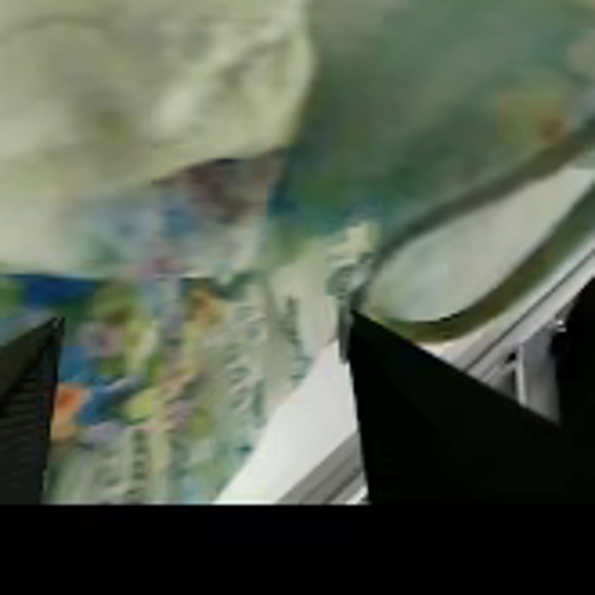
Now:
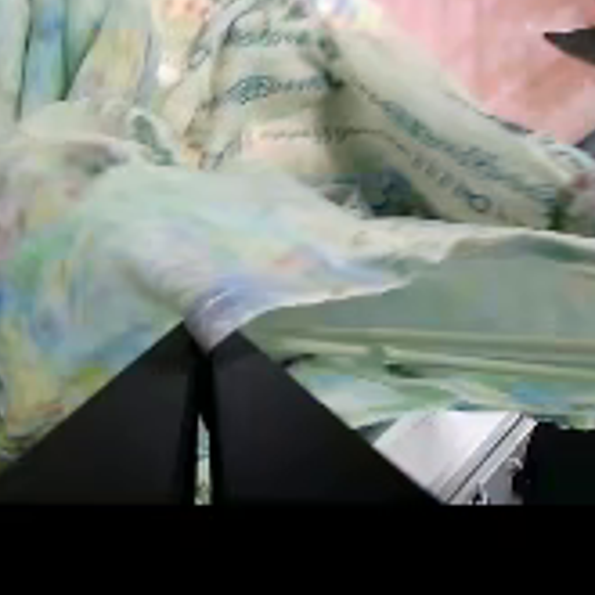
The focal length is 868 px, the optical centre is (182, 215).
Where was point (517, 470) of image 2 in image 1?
[558, 332]
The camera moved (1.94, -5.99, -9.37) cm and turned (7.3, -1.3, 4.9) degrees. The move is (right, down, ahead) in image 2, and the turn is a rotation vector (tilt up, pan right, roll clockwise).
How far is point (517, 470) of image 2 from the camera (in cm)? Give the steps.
Same point in image 1: (558, 332)
Lens distortion: small
Without the rotation = (558, 332) rotated by (-7.3, 1.3, -4.9) degrees = (605, 414)
Disparity in x = 605 - 517 = 88 px
Pixels from centre = 605 - 182 = 423 px
Depth = (focal length * move right - pixels from centre * move ahead) / disparity = (868 * 1.94 - 423 * (-9.37)) / 88 = (1683.92 - (-3963.51)) / 88 = 5647.43 / 88 = 64.2 cm
